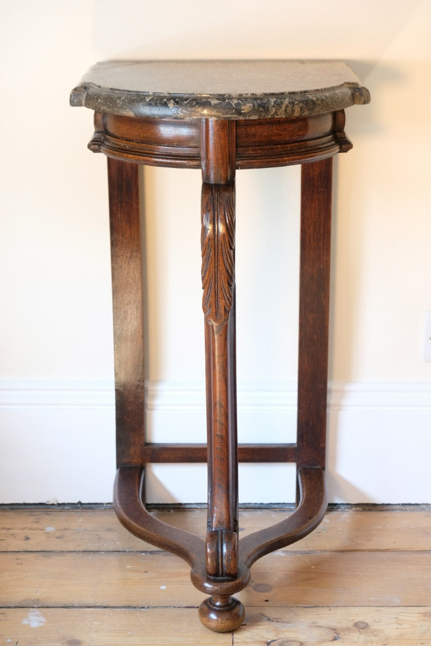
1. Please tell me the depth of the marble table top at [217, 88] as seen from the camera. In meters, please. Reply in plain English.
The marble table top at [217, 88] sits 1.62 metres from the camera.
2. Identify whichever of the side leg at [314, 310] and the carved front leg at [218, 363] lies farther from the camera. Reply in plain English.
Between the side leg at [314, 310] and the carved front leg at [218, 363], the object deeper in the scene is the side leg.
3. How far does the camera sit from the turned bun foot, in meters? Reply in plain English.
The turned bun foot sits 1.80 metres from the camera.
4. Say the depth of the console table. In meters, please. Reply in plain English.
The distance from the camera to the console table is 1.64 metres.
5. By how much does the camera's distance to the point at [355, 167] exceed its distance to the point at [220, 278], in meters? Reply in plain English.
Along the optical axis, the point at [355, 167] lies beyond the point at [220, 278] by 0.32 metres.
